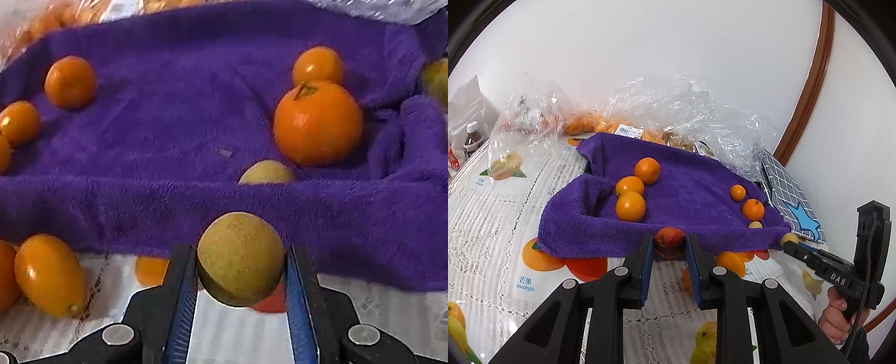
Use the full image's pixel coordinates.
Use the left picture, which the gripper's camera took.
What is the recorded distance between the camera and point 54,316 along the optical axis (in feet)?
0.546

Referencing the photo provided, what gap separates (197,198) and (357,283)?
73 mm

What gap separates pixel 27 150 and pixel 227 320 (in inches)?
7.99

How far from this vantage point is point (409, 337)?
13.3 cm

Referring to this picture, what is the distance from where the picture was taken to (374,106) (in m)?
0.206

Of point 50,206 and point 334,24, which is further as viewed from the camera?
point 334,24

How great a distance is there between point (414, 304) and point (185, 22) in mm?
278

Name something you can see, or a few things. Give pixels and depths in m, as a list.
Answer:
- towel (193, 133): 0.247 m
- round yellow-brown fruit (241, 257): 0.106 m

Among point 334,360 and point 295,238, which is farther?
point 295,238

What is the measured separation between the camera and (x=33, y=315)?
17.9cm

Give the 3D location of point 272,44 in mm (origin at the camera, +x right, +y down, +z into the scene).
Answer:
(37, -106, 304)

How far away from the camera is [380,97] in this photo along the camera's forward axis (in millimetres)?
206

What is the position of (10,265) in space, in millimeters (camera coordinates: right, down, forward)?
(-105, 42, 180)

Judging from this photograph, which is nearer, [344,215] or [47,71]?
[344,215]

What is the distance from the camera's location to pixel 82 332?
0.168 metres

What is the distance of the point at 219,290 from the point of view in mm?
110

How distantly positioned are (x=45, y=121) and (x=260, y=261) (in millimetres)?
256

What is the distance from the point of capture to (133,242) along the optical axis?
0.616ft
